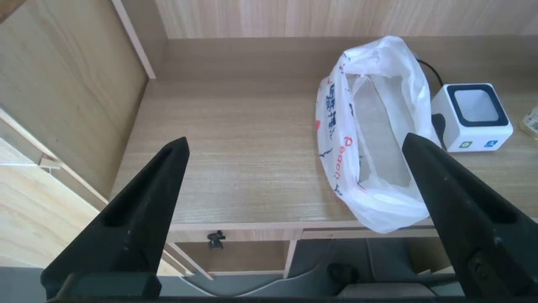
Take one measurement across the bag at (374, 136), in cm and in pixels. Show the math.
Physical span ≈ 18.5 cm
Edge pixels: (318, 146), (432, 126)
Span in the image = sqrt((432 - 318)^2 + (146 - 126)^2) = 116 px
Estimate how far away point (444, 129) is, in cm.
50.6
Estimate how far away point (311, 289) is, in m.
1.03
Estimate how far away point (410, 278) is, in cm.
104.9
